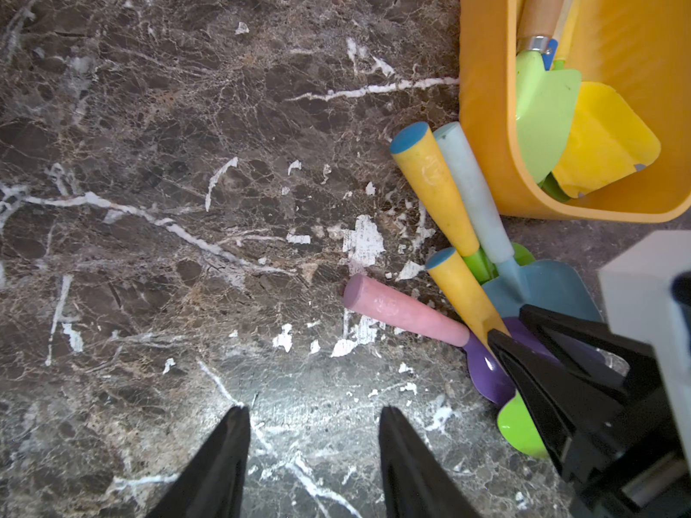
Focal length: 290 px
[INFO] the surface at (387,52) vs the surface at (653,432) nearer camera: The surface at (653,432).
[INFO] farther from lens, the surface at (445,76) or the surface at (324,256): The surface at (445,76).
[INFO] distance camera to the surface at (385,337): 23.2cm.
[INFO] distance between the surface at (387,52) and the surface at (653,432): 26.4cm.
[INFO] distance camera to the surface at (93,239): 17.4cm.
